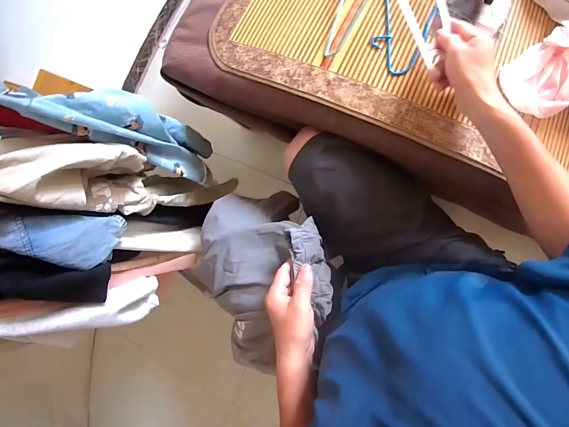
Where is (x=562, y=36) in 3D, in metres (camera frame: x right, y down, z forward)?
(0.395, -0.269, 0.333)

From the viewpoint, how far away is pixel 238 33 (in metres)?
0.517

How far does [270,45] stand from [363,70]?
156 mm

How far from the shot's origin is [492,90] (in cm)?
33.2

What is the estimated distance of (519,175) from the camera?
331 millimetres

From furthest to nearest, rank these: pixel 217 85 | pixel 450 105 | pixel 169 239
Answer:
pixel 169 239
pixel 217 85
pixel 450 105

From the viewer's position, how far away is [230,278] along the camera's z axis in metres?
0.579

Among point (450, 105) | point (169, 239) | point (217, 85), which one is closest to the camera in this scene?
point (450, 105)

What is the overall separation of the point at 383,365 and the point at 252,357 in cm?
32.1

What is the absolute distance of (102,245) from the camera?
439 mm

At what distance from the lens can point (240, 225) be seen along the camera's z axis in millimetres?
588

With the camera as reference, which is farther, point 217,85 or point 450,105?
point 217,85

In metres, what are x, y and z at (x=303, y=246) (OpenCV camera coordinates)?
(0.027, 0.048, 0.508)

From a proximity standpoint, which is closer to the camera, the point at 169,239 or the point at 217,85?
the point at 217,85

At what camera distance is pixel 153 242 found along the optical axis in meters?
0.635

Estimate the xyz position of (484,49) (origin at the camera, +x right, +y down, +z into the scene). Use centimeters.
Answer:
(23.2, -20.2, 33.0)

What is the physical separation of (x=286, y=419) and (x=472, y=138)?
0.470 m

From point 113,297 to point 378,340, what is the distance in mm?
417

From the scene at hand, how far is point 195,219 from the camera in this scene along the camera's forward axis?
0.768 meters

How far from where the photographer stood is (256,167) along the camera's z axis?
3.360 feet

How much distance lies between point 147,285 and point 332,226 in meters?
0.348

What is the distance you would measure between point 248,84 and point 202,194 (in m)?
0.308
